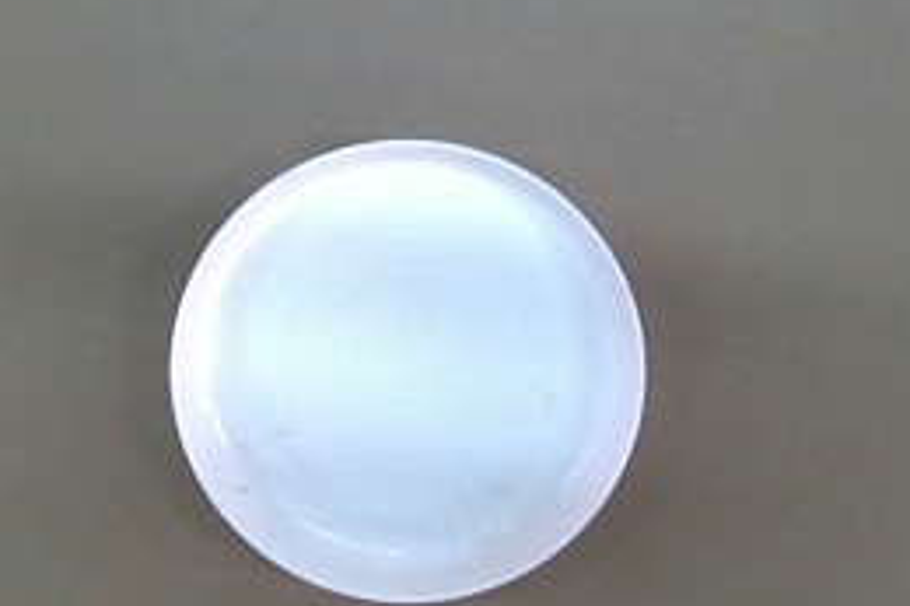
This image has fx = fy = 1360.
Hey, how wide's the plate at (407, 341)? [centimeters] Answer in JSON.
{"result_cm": 18.4}

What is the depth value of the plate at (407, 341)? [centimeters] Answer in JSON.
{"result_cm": 54.0}

